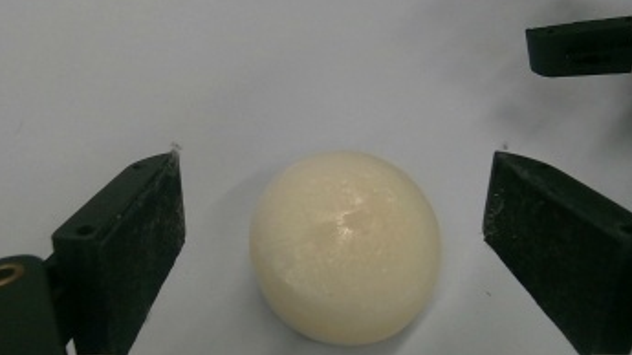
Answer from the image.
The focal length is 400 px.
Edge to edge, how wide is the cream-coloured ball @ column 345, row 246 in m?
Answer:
0.064 metres
